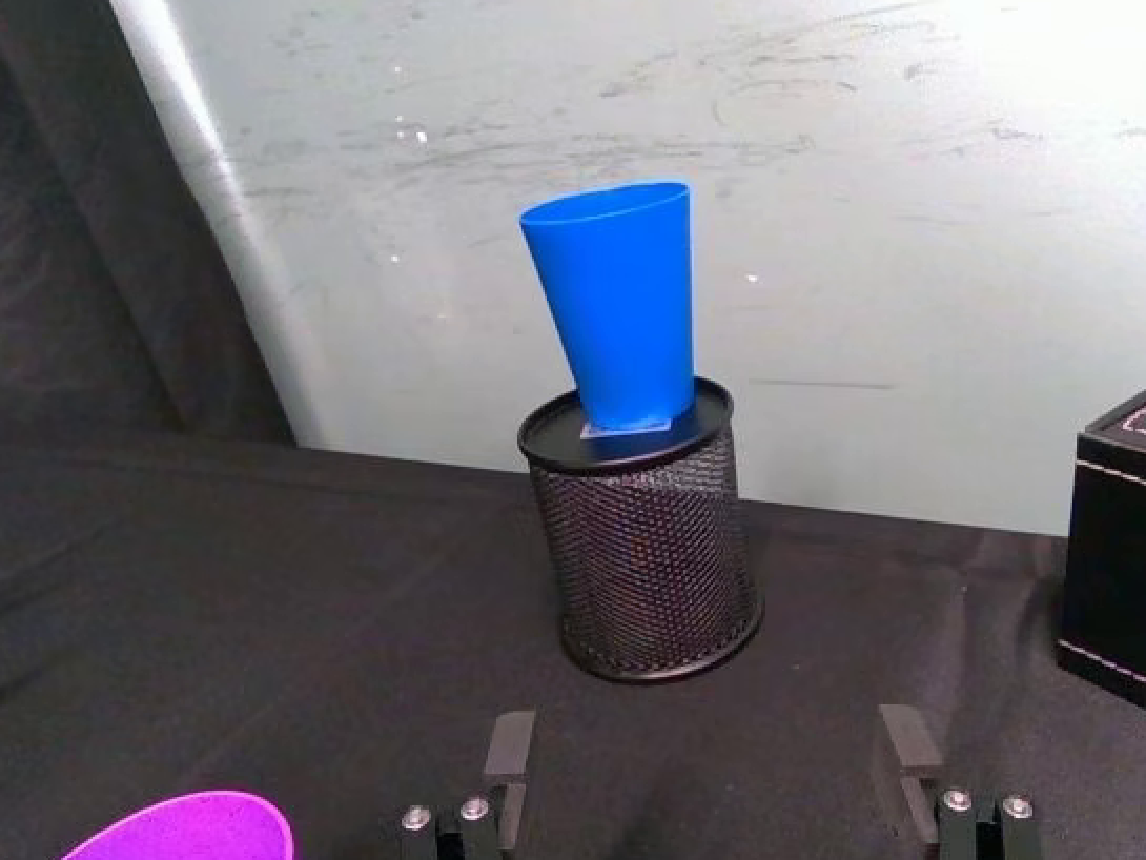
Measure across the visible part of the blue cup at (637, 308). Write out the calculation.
Physical span ≈ 5.1 cm
Edge pixels: (551, 316), (692, 304)
Span in pixels = √((692 − 551)² + (316 − 304)²) = 142 px
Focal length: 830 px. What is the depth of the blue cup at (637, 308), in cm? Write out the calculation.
Depth = focal length × physical span ÷ span in pixels = 830 × 5.1 ÷ 142 = 29.8 cm
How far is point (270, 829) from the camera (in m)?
0.19
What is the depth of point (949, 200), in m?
0.56
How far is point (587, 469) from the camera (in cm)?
28.6
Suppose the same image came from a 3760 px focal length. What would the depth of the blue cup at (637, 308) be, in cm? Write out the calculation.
Depth = focal length × physical span ÷ span in pixels = 3760 × 5.1 ÷ 142 = 135.0 cm
